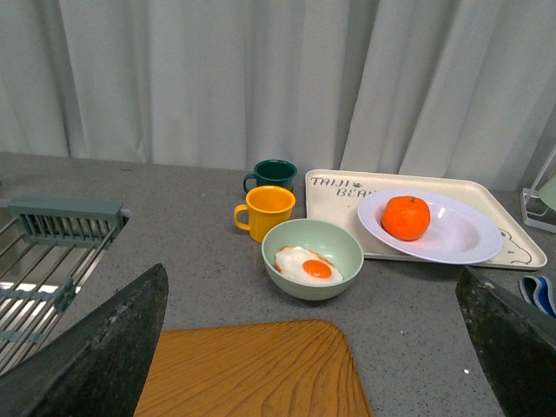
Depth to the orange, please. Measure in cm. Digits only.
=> 53.6
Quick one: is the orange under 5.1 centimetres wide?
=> No.
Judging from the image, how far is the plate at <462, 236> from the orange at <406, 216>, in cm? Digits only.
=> 12.8
